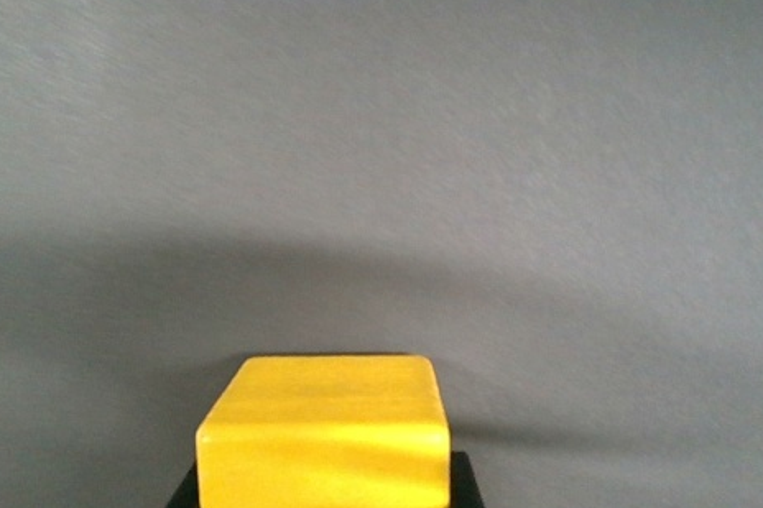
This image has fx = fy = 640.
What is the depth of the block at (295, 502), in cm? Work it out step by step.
Physical size ~ 4.9 cm
Endpoints: (200, 504), (450, 501)
Apparent size = sqrt((450 - 200)**2 + (504 - 501)**2) = 250 px
Distance from the camera = focal length * physical size / apparent size = 640 * 4.9 / 250 = 12.5 cm
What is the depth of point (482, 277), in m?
0.18
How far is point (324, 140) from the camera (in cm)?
17.4
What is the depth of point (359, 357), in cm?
17.4
